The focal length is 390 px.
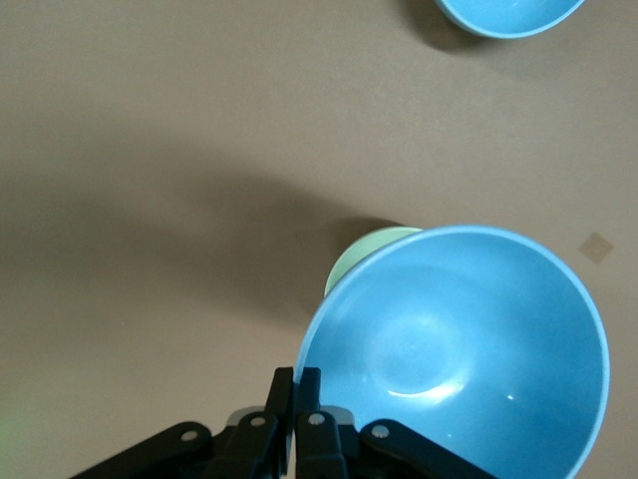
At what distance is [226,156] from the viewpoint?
1.177ft

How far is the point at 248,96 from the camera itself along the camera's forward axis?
13.52 inches

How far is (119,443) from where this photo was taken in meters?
0.457

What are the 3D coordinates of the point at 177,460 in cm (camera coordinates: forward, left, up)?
(10.1, 3.8, -5.7)

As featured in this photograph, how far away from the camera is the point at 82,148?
0.355 metres

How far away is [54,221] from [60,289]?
0.074 meters

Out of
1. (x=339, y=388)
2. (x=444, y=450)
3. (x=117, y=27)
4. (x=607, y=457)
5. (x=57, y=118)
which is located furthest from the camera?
(x=607, y=457)

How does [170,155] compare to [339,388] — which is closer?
[339,388]

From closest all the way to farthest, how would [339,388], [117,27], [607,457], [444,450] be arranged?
[444,450], [339,388], [117,27], [607,457]

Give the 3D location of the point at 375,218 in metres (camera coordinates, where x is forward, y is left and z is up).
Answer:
(0.378, -0.052, 0.025)

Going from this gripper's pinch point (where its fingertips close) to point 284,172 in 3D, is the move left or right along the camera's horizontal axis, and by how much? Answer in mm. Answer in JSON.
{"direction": "left", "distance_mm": 25}

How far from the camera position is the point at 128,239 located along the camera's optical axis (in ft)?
1.252

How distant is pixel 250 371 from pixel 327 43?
1.115ft

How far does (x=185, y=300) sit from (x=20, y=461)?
30.5 cm

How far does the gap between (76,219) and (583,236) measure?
1.650 feet

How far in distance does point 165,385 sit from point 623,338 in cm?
50.7

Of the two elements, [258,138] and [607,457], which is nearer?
[258,138]

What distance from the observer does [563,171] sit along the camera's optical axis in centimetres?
36.5

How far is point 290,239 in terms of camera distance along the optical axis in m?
0.383

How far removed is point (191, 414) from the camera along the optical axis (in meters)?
0.445

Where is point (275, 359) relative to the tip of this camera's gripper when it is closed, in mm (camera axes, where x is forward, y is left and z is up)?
(260, 41, -65)

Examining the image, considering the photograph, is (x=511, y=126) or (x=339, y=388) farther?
(x=511, y=126)

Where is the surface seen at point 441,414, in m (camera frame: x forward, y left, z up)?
(0.183, -0.057, -0.081)

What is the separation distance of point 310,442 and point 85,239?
366mm

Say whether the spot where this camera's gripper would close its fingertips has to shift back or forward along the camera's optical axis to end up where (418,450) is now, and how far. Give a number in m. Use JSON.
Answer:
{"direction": "back", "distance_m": 0.064}

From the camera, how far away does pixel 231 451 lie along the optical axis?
0.099 m

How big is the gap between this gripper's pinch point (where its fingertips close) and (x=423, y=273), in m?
0.074
